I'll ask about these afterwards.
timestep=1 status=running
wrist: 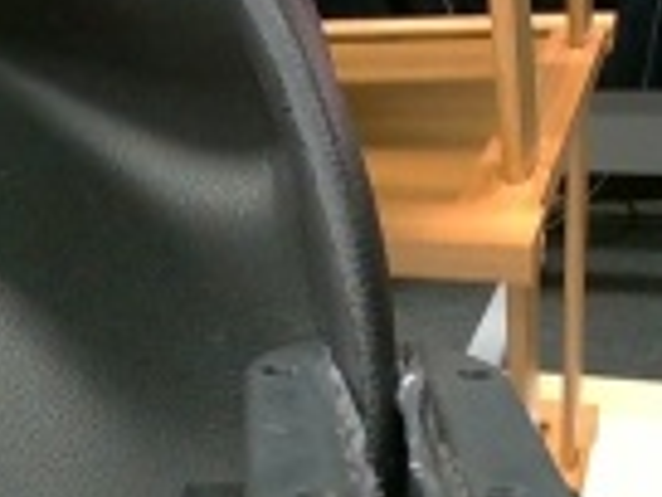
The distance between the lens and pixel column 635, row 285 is 201.6 cm.
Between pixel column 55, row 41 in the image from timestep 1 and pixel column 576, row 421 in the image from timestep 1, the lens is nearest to pixel column 55, row 41 in the image from timestep 1.
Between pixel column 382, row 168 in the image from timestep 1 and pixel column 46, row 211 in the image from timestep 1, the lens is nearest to pixel column 46, row 211 in the image from timestep 1.
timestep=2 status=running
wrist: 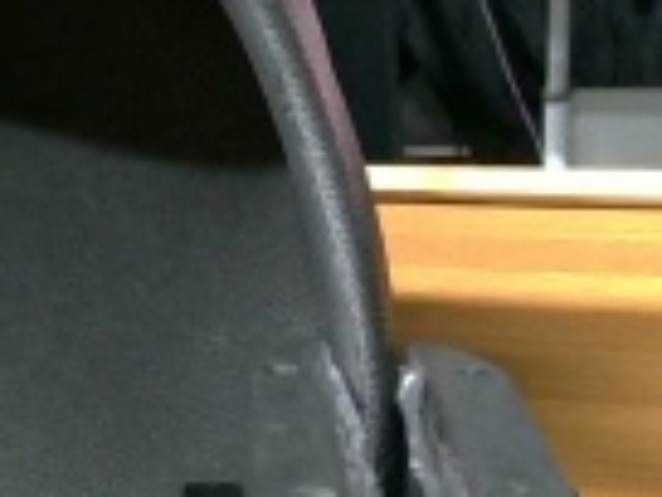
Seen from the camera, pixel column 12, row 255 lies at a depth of 16.9 cm.
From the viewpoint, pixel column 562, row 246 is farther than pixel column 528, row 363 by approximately 5.3 cm.
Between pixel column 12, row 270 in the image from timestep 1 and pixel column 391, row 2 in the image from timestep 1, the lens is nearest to pixel column 12, row 270 in the image from timestep 1.
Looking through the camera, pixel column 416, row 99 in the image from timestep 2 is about 202.4 cm away.
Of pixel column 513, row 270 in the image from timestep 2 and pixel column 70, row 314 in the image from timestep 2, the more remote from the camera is pixel column 513, row 270 in the image from timestep 2.
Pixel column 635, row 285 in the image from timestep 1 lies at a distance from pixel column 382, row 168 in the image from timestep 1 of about 181.0 cm.
